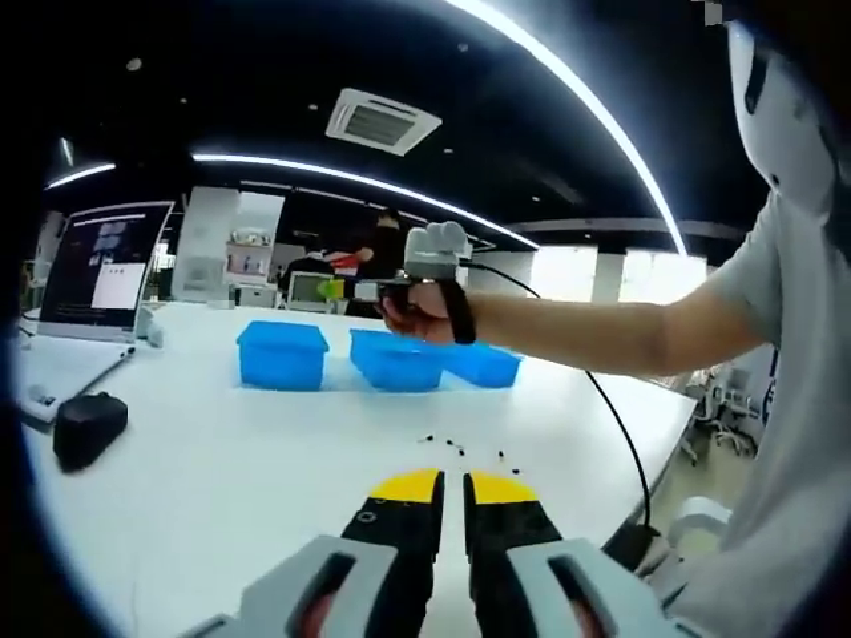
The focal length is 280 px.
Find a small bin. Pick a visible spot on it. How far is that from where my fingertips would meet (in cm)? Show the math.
Where the fingertips would meet: at (440, 452), depth ≈ 12.4 cm
Small bin: at (480, 364), depth ≈ 47.3 cm
Forward = object depth − fingertip depth = 47.3 − 12.4 = 34.9 cm
Right of the fingertips ≈ 6.2 cm
Down from the fingertips ≈ -1.6 cm
Total distance = √(forward² + right² + down²) = √(34.9² + 6.2² + (-1.6)²) = 35.5 cm
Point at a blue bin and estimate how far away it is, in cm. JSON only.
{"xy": [282, 355], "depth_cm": 29.3}
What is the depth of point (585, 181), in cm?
260.3
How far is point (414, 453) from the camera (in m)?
0.228
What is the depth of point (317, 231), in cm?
448.5
